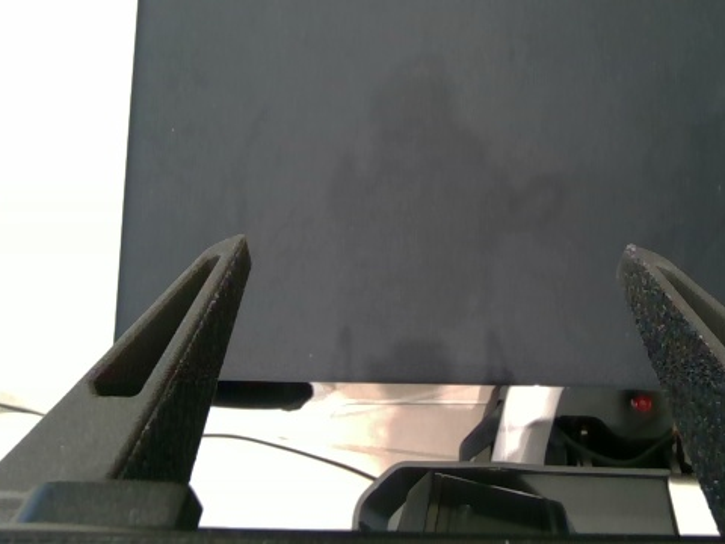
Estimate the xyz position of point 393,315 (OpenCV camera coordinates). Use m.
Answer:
(0.023, 0.031, 0.358)

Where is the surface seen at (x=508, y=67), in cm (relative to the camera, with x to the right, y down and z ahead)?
(11.0, -15.5, 36.2)

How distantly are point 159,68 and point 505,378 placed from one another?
14.02 inches

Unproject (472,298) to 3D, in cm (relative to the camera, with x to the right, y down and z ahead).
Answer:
(8.0, 1.9, 35.2)

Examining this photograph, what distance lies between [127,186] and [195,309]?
0.34 meters

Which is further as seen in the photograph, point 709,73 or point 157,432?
point 709,73

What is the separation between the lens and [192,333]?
0.09m

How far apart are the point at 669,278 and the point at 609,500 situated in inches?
12.33

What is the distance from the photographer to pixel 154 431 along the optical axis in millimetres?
76

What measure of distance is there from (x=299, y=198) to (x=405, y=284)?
103mm

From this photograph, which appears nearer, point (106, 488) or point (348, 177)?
point (106, 488)

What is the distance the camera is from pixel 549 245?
348 millimetres

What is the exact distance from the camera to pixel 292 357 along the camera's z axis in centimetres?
36.4

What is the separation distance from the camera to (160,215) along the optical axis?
38.5 centimetres

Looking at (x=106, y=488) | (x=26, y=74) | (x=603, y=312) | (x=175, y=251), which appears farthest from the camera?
(x=26, y=74)

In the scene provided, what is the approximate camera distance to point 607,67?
35.3cm

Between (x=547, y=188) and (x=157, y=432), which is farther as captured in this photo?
(x=547, y=188)

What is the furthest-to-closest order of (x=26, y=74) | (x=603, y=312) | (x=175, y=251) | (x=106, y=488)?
(x=26, y=74) → (x=175, y=251) → (x=603, y=312) → (x=106, y=488)

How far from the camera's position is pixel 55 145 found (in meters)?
0.43

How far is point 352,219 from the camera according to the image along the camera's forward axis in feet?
1.21

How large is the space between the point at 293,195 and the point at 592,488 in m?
0.31

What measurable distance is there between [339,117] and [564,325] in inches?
8.95

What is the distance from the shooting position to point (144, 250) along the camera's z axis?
38.4 cm
